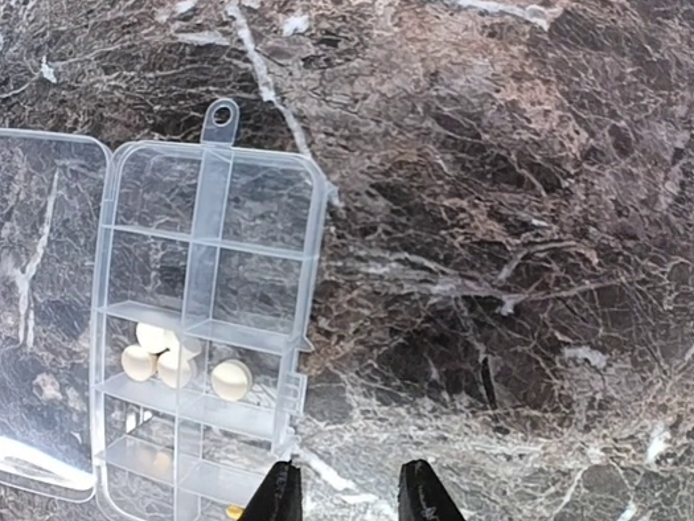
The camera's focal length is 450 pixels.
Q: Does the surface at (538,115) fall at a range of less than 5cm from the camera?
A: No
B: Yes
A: A
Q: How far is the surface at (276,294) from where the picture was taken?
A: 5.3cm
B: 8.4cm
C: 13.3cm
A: C
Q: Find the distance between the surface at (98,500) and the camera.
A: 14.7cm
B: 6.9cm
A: A
